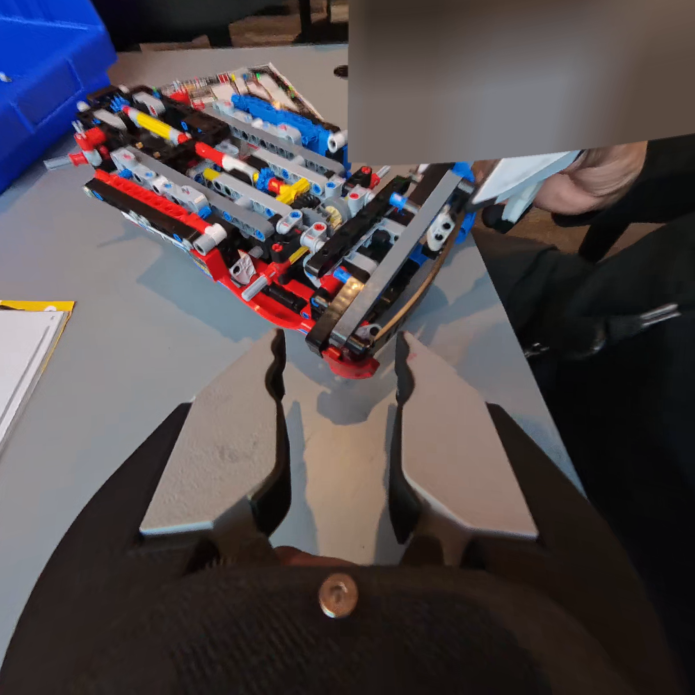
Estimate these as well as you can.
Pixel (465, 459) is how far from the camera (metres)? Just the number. 0.076
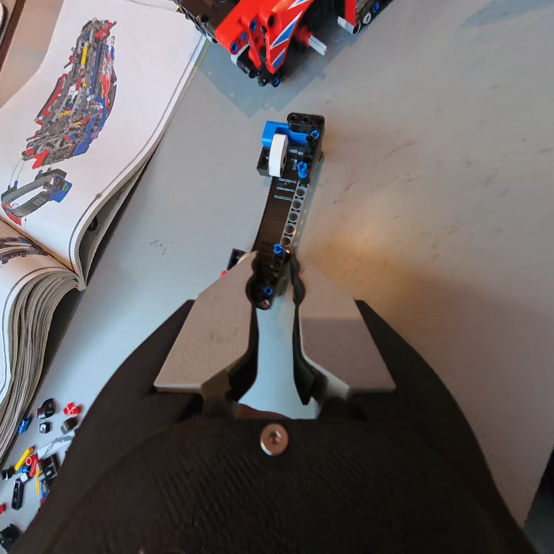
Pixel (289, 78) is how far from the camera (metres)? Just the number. 0.178
